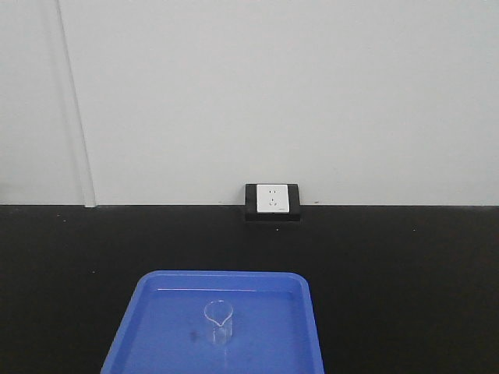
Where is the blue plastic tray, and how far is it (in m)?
(168, 310), 0.725 m
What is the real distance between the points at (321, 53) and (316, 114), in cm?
15.0
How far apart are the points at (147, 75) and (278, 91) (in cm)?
32.7
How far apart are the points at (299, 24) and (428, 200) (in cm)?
60.8
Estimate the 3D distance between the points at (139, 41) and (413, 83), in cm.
68.0
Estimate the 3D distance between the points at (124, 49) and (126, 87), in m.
0.090
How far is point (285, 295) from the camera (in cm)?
76.1
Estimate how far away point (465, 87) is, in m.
0.958
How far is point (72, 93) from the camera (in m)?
0.955
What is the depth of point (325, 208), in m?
1.084
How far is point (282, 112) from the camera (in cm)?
98.4
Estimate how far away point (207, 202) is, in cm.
109.4
